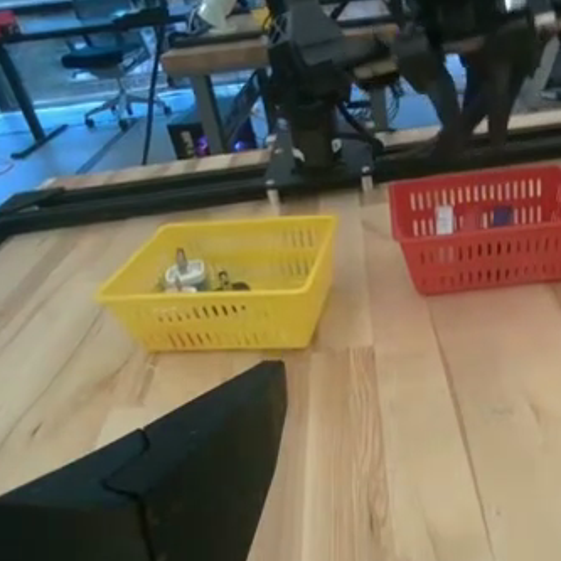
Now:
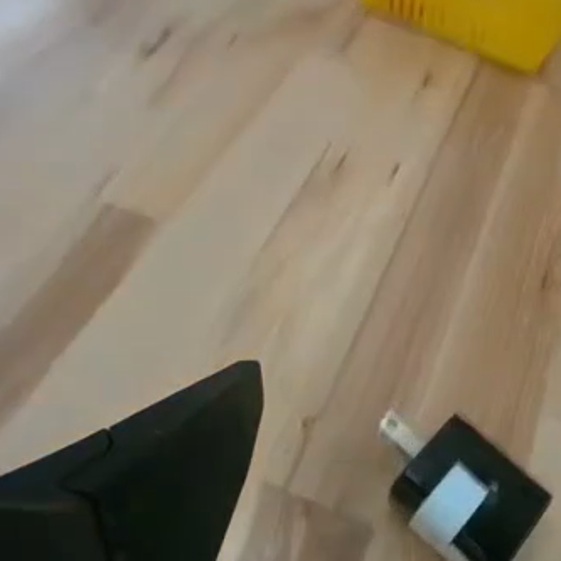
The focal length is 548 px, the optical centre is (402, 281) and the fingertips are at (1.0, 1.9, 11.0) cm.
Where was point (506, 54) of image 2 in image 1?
[280, 343]
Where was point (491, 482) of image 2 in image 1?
out of view
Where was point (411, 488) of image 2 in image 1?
out of view
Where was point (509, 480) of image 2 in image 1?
out of view
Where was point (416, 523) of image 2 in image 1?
out of view
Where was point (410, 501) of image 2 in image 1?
out of view
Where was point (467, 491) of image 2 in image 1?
out of view
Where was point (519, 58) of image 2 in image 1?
[292, 341]
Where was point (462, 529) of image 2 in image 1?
out of view
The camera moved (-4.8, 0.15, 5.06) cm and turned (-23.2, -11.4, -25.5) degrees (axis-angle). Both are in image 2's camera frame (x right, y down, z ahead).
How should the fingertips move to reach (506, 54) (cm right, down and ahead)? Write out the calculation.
Same point in image 1: (280, 343)
Lens distortion: small
Corrected for the turn = (280, 343) rotated by (23.2, 11.4, 25.5) degrees = (421, 87)
Parallax in x = 421 − 506 = -85 px
Pixels from centre = 421 − 402 = 19 px
Depth = (focal length × move right − pixels from centre × move ahead) ÷ parallax = (548 × (-4.8) − 19 × 5.06) ÷ (-85) = (-2630.4 − 96.14) ÷ (-85) = -2726.54 ÷ (-85) = 32.1 cm
Right of the camera = (x − centre x) × depth ÷ focal length = (506 − 402) × 32.1 ÷ 548 = 6.1 cm
Down from the camera = (y − centre y) × depth ÷ focal length = (54 − 281) × 32.1 ÷ 548 = -13.3 cm
Offset = (right, down, depth) − fingertips = (6.1, -13.3, 32.1) − (1.0, 1.9, 11.0) = (5.1, -15.2, 21.1) cm
Between the fingers? no
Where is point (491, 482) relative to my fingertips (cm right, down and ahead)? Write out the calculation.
Same point in image 1: out of view, so can't triangulate
Depth by eye ≈ 15.8 cm
Right of the camera = (x − centre x) × depth ÷ focal length = (491 − 402) × 15.8 ÷ 548 = 2.6 cm
Down from the camera = (y − centre y) × depth ÷ focal length = (482 − 281) × 15.8 ÷ 548 = 5.8 cm
Offset = (right, down, depth) − fingertips = (2.6, 5.8, 15.8) − (1.0, 1.9, 11.0) = (1.6, 3.9, 4.8) cm
Between the fingers? no
